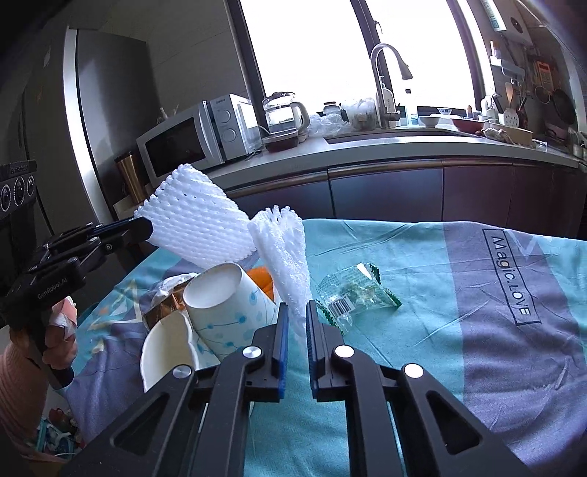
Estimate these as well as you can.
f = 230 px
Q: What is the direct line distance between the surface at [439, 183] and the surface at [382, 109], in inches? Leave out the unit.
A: 21.3
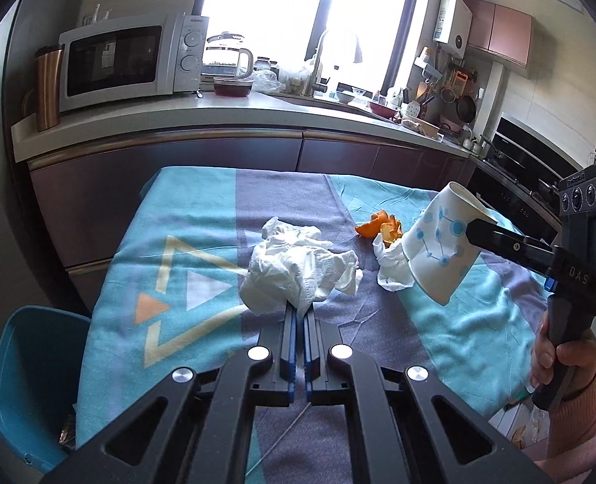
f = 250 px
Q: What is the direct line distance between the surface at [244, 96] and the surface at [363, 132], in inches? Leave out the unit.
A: 15.7
